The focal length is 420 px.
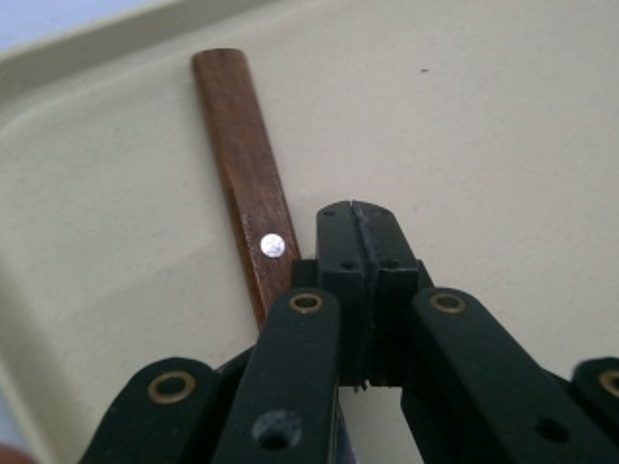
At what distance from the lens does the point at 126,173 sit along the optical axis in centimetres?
11.3

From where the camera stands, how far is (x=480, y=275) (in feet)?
0.405

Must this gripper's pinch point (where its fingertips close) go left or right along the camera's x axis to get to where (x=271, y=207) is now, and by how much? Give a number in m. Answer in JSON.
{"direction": "left", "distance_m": 0.019}

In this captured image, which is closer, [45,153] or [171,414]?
[171,414]

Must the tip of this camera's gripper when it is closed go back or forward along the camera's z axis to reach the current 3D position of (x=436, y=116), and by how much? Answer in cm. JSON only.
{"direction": "forward", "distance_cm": 2.9}

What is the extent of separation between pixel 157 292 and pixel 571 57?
176 millimetres

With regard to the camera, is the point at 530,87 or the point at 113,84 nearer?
the point at 113,84

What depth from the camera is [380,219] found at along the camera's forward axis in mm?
94

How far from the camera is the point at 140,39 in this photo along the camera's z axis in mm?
121

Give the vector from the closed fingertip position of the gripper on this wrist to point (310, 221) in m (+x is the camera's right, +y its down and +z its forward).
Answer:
(-0.009, -0.005, 0.007)

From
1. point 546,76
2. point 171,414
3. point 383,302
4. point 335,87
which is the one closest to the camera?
point 171,414

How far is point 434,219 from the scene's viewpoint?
0.416ft

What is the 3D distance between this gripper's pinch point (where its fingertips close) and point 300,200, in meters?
0.019

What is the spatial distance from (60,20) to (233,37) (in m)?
0.053

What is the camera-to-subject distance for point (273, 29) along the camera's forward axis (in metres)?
0.139

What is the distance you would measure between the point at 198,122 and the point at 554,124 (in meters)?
0.124

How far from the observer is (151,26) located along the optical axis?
4.77 inches

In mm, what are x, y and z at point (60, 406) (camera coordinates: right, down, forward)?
(-54, 38, 90)

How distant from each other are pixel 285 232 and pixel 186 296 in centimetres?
3.1

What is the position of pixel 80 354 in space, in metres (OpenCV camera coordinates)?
(-0.053, 0.028, 0.096)

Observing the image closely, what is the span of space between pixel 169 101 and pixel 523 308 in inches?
4.72

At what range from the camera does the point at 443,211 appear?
0.129 metres

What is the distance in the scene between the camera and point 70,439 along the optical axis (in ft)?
0.292

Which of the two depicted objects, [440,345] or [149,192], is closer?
[440,345]

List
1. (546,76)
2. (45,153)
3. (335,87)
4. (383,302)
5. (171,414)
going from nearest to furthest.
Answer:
(171,414), (383,302), (45,153), (335,87), (546,76)

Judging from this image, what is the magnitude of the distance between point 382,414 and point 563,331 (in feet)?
0.199

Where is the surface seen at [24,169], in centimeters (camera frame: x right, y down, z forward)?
(-7.3, -1.6, 10.7)
